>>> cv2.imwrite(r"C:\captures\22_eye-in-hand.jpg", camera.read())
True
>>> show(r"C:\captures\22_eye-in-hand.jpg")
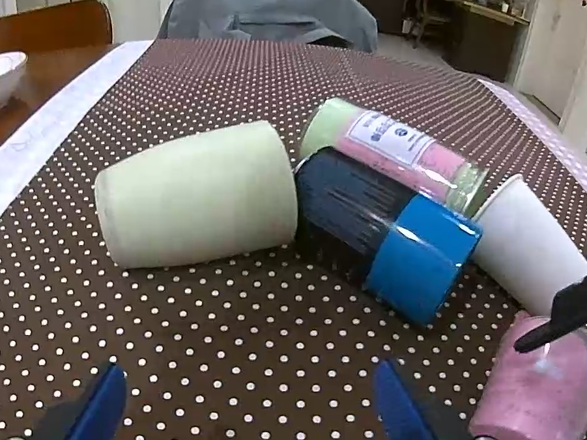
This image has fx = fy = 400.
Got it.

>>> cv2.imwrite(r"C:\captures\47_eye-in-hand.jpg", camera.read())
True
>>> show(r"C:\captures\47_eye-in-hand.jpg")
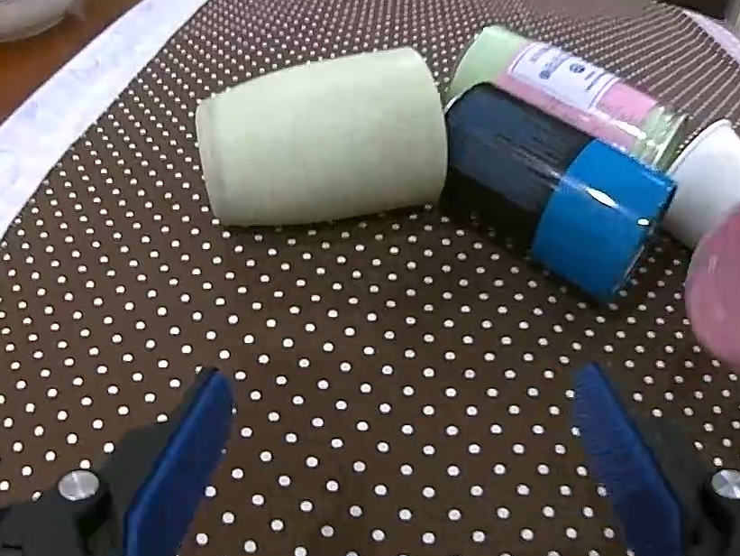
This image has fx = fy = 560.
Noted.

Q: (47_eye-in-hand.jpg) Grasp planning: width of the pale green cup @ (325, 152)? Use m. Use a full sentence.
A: The physical width of the pale green cup @ (325, 152) comes out to 0.074 meters.
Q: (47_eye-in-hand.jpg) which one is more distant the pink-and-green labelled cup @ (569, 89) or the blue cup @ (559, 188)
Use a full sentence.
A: Between the pink-and-green labelled cup @ (569, 89) and the blue cup @ (559, 188), the one lying at greater depth is the pink-and-green labelled cup.
